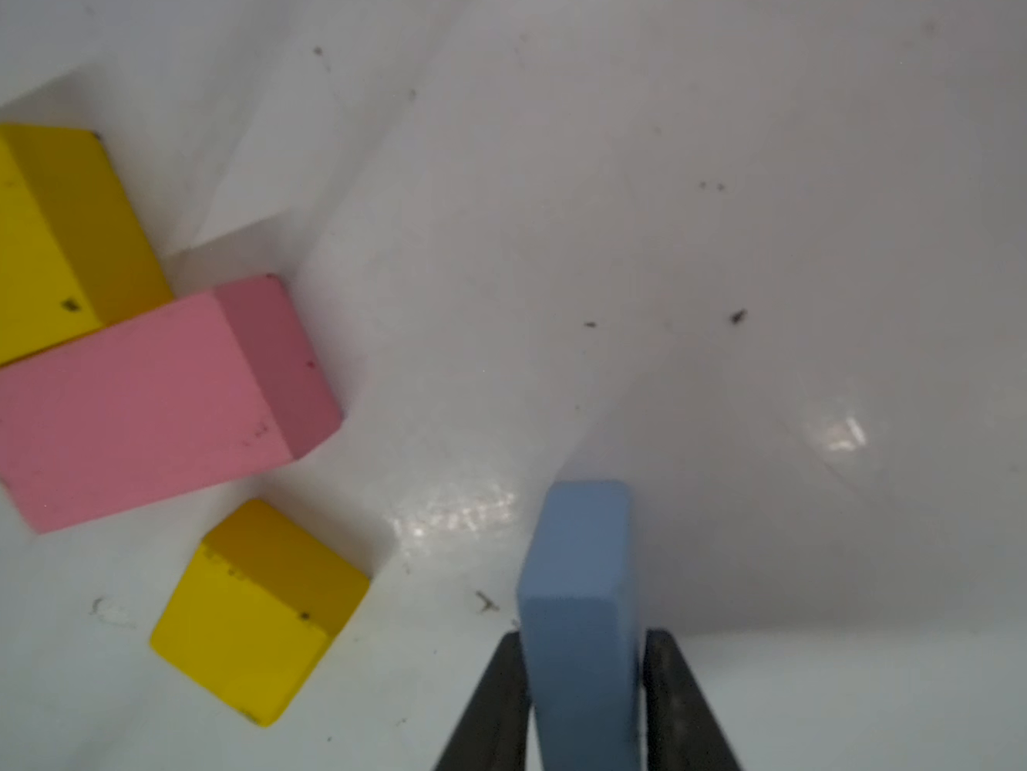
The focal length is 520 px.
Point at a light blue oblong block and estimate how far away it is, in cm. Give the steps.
Position in the image: (576, 588)
Endpoints: (528, 671), (638, 665)
Span in pixels = √((638 − 528)² + (671 − 665)²) = 110 px
Actual span ≈ 1.6 cm
Distance from the camera = focal length × actual span / span in pixels = 520 × 1.6 / 110 = 7.6 cm
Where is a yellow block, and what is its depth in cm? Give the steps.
Position in the image: (267, 594)
Endpoints: (190, 563), (321, 656)
Span in pixels = √((321 − 190)² + (656 − 563)²) = 161 px
Actual span ≈ 2.9 cm
Distance from the camera = focal length × actual span / span in pixels = 520 × 2.9 / 161 = 9.4 cm
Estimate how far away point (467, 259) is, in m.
0.09
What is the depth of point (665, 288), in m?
0.09
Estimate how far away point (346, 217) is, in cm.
8.8
